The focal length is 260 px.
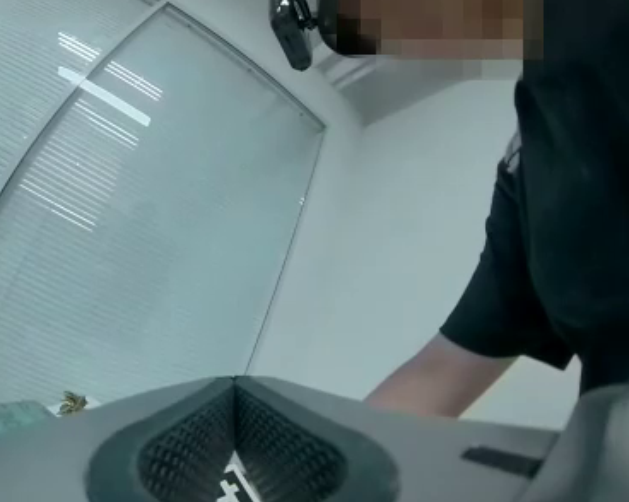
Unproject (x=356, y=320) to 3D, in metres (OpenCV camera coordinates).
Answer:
(0.186, 0.295, 1.135)

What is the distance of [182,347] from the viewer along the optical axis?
2.656 feet

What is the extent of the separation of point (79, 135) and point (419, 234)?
1367 millimetres

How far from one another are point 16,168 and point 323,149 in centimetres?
141.7

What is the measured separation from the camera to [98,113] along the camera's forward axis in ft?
2.027

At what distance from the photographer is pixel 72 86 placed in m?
0.535

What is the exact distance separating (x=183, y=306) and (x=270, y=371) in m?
0.496

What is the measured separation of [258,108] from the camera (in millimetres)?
1155

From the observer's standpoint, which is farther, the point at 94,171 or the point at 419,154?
the point at 419,154

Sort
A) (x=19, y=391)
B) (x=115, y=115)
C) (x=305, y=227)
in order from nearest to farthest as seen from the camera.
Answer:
(x=19, y=391) < (x=115, y=115) < (x=305, y=227)

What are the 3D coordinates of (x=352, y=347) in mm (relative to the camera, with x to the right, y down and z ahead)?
(172, 399, 1082)

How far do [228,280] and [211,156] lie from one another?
20.44 inches

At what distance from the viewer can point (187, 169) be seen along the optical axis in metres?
0.870

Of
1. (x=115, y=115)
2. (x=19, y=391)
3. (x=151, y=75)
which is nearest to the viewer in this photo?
(x=19, y=391)

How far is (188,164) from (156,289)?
1.631 ft

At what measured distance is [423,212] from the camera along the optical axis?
1173 millimetres

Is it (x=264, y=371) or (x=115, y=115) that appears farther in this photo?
(x=264, y=371)

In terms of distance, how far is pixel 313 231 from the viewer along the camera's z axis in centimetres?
131.1

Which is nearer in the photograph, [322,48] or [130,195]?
[130,195]

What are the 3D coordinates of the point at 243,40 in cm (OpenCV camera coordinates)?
(-29.1, -111.5, 109.5)

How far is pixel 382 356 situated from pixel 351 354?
13.5cm

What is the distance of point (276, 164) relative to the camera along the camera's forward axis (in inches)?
47.07

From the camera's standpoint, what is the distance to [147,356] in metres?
0.716
